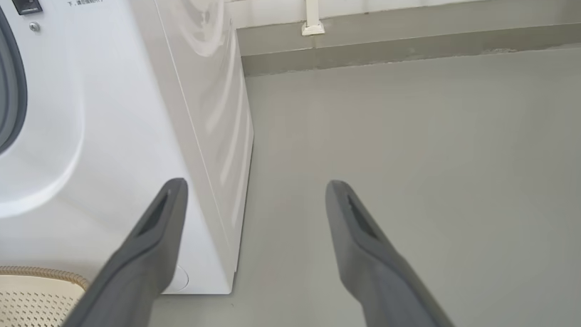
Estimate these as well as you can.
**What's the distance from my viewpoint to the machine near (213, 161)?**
17.7 in

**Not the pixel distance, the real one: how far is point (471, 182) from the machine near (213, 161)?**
18.7 in

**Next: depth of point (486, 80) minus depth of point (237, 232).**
13.4 in

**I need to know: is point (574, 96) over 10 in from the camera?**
yes

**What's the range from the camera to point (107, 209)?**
15.6 in

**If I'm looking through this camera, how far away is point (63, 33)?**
10.4 in

